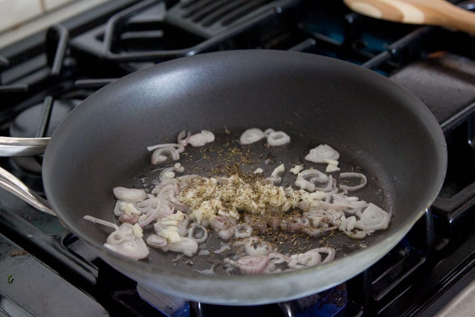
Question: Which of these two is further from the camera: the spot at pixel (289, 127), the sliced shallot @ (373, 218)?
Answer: The spot at pixel (289, 127)

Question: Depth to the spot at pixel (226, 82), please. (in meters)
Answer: 0.785m

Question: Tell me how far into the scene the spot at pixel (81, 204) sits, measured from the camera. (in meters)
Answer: 0.686m

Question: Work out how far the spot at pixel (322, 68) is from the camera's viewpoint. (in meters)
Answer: 0.765m

